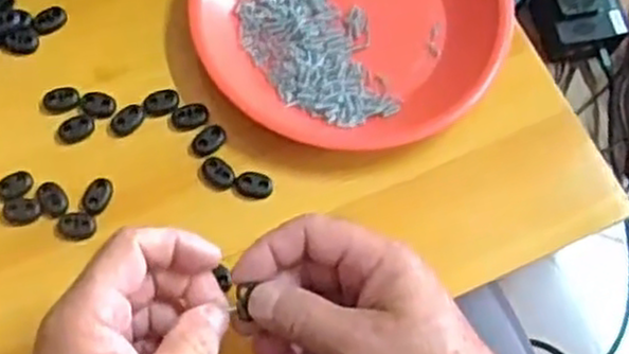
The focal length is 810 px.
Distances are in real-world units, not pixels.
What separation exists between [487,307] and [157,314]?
237mm

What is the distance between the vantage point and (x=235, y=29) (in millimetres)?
508

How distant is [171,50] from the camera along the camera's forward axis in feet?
1.666

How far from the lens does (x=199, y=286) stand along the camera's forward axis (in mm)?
384

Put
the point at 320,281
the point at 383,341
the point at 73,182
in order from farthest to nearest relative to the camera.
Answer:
the point at 73,182 > the point at 320,281 > the point at 383,341

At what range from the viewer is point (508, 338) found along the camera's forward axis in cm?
53.5

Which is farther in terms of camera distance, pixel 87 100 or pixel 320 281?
pixel 87 100

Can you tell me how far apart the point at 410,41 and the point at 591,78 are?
36.3 cm

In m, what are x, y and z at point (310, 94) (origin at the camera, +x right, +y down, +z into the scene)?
(-0.003, -0.050, 0.490)

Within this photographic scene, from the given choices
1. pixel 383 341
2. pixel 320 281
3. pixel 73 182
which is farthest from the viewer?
pixel 73 182

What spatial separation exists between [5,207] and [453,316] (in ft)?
0.878

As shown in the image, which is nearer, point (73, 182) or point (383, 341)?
point (383, 341)

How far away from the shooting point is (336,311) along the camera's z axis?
1.223 feet

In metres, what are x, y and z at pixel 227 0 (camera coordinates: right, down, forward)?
(-0.056, -0.112, 0.507)

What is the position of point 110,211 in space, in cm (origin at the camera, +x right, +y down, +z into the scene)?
(-12.4, 2.1, 48.7)

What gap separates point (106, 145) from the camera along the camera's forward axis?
486mm

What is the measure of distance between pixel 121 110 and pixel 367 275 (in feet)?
0.662

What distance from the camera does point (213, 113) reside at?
503mm

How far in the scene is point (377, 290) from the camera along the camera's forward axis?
0.370 m

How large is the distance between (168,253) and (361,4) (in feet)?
0.800

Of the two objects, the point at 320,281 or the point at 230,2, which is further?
the point at 230,2

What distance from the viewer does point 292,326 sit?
371mm

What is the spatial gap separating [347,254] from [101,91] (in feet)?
0.674
